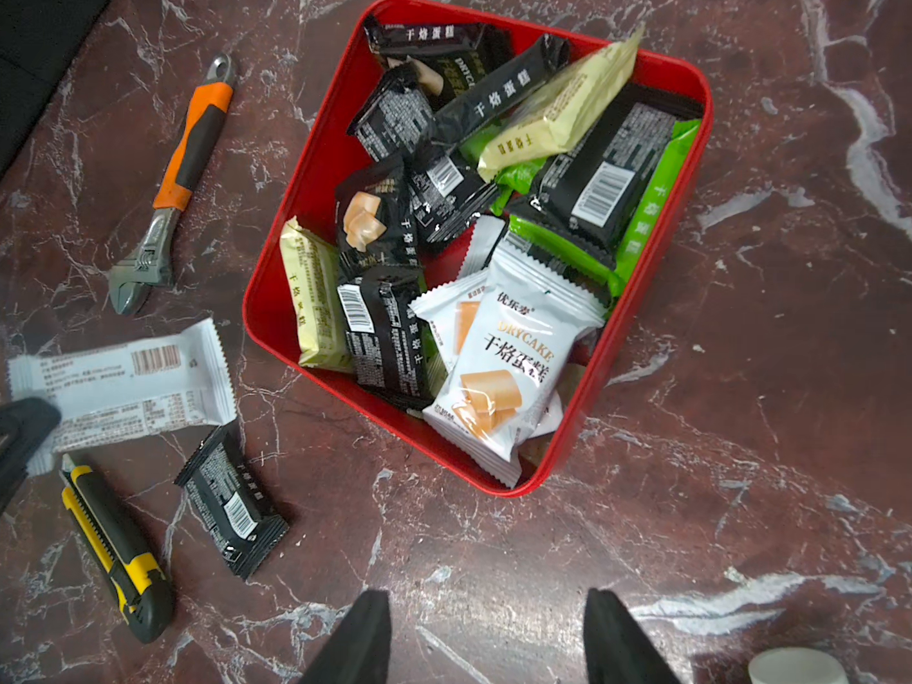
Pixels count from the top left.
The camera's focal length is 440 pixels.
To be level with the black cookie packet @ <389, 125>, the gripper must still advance twenty-one centimetres.
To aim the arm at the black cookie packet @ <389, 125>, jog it five centimetres to the left and nine centimetres up.
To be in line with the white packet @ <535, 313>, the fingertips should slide two centimetres to the right.
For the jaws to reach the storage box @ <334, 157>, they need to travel nine centimetres to the left, eight centimetres up and twenty-one centimetres forward.
